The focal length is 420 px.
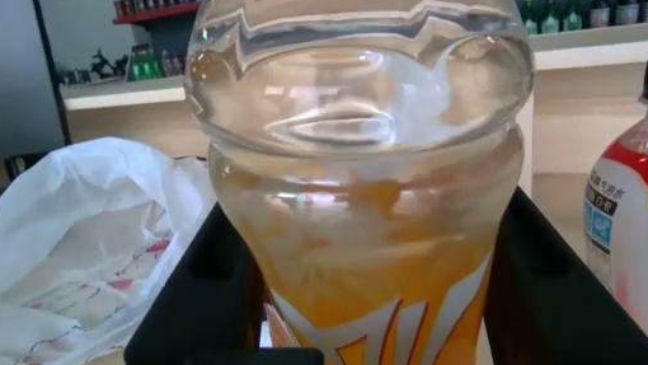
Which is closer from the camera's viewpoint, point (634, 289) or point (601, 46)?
point (634, 289)

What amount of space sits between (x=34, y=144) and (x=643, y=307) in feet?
2.671

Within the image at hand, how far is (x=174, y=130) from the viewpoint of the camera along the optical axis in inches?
29.76

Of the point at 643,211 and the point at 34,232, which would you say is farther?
the point at 34,232

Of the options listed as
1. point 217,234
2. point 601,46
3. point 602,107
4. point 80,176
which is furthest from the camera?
point 80,176

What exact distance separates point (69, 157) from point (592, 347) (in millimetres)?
599

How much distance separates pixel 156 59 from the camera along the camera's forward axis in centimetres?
202.6

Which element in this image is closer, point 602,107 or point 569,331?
point 569,331

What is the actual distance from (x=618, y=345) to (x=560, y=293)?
0.011 m

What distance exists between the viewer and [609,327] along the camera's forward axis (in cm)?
6.7

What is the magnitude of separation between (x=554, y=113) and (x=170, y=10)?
1.820 meters

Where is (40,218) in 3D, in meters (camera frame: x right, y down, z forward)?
(-0.347, 0.043, 0.521)

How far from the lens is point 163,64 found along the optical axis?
79.09 inches

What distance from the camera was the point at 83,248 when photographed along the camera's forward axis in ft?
1.788

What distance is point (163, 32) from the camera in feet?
6.608

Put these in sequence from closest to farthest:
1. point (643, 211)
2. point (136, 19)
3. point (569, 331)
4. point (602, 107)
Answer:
point (569, 331) < point (643, 211) < point (602, 107) < point (136, 19)

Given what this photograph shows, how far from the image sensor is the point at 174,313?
75mm

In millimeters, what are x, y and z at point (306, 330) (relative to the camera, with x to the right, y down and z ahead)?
(-3, 30, 87)

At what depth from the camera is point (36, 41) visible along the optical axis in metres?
0.663

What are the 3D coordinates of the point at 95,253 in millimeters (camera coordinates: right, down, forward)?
(-287, 89, 537)

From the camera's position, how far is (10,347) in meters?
0.390

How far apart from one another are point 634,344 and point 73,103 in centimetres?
79.4

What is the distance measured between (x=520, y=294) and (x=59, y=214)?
598mm
